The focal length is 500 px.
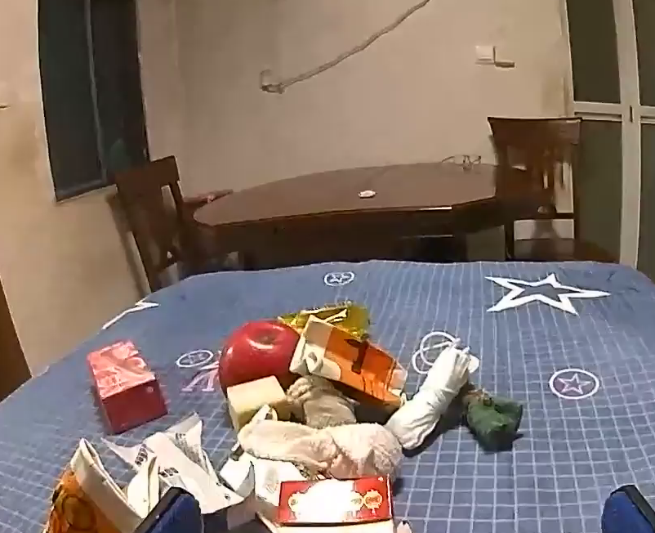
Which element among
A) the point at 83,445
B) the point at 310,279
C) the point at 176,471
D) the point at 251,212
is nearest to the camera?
the point at 83,445

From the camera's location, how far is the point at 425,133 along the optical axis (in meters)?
2.253

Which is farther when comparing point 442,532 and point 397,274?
point 397,274

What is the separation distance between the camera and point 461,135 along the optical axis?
7.270 feet

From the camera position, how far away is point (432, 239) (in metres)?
1.204

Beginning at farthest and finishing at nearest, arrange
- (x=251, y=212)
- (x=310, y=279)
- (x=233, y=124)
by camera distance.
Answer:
(x=233, y=124), (x=251, y=212), (x=310, y=279)

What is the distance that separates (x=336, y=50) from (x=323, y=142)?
18.08 inches

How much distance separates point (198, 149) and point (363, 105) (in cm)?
89.0

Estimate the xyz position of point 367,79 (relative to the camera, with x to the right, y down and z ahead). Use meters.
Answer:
(0.165, -0.885, 2.256)

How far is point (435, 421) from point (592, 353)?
0.185 metres

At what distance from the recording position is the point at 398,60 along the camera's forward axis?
2.195 meters

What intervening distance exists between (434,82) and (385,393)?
2108mm

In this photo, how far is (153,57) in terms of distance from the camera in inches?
93.38

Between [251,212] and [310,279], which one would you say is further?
[251,212]

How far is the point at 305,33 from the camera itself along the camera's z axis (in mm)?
2261

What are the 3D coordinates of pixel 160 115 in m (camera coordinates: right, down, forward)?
(-0.884, -0.804, 2.461)

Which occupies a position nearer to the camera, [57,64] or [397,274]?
[397,274]

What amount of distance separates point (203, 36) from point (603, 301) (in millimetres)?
2445

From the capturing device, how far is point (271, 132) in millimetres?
2435

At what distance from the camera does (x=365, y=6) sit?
2.159 metres

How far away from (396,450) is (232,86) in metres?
2.434

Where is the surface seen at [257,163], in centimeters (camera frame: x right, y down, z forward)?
(-35.7, -52.4, 249.1)

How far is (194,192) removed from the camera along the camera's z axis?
2613 millimetres
